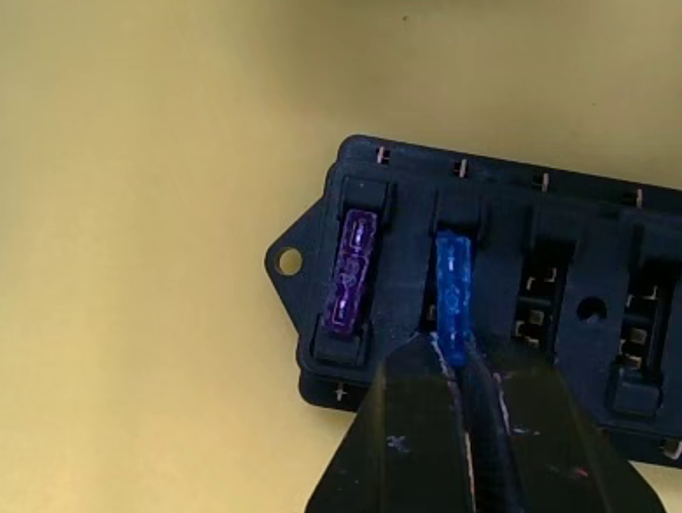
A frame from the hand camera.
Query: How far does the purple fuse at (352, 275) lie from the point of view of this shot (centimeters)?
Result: Its depth is about 10.7 centimeters.
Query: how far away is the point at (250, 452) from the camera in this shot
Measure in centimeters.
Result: It's about 12.9 centimeters away.
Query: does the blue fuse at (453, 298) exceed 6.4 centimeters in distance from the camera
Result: Yes.
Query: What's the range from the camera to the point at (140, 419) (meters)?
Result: It's 0.132 meters away.
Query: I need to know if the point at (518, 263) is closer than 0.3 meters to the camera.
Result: Yes.
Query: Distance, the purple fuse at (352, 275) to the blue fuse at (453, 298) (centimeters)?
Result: 1.6 centimeters
